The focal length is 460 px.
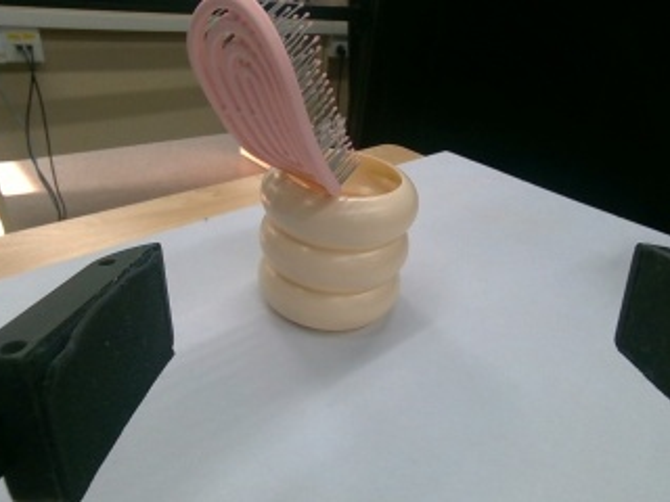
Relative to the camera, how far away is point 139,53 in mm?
1403

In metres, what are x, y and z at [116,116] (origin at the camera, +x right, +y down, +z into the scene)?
(-0.689, -0.426, 1.441)

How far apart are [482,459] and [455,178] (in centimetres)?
40.1

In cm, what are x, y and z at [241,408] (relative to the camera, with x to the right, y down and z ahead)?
(-5.2, 8.8, 25.3)

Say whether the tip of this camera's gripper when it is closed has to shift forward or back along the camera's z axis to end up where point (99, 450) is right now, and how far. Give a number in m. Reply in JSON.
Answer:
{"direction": "back", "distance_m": 0.042}

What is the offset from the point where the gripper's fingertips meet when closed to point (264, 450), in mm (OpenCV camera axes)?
(-48, 101, 122)

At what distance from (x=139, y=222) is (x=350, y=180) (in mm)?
229

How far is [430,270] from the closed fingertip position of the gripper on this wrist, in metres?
0.290

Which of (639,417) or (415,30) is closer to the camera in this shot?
(639,417)

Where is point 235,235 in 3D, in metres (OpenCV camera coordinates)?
(-0.089, -0.014, 0.411)

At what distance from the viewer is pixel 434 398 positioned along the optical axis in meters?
0.273

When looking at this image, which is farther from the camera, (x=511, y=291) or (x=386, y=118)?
(x=386, y=118)

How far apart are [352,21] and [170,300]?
140.9 cm

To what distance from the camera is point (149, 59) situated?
4.699 feet

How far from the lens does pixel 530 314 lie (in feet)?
1.155

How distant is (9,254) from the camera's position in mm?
379

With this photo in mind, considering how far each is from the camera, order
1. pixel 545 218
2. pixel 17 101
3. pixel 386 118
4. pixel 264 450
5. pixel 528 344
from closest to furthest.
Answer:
pixel 264 450, pixel 528 344, pixel 545 218, pixel 17 101, pixel 386 118

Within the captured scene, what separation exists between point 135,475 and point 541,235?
0.420m

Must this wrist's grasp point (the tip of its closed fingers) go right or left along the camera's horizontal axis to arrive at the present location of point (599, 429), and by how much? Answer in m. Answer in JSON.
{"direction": "right", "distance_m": 0.144}

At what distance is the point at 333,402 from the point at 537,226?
0.332 meters

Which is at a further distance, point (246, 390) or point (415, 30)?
point (415, 30)

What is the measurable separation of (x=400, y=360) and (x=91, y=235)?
30.6cm

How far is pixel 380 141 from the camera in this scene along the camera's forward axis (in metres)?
1.578

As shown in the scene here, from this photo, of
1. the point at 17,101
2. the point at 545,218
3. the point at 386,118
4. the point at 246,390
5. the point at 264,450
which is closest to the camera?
the point at 264,450

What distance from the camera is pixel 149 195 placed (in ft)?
6.270

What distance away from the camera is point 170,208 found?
0.480 metres

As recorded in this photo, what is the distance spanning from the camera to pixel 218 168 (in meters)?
2.204
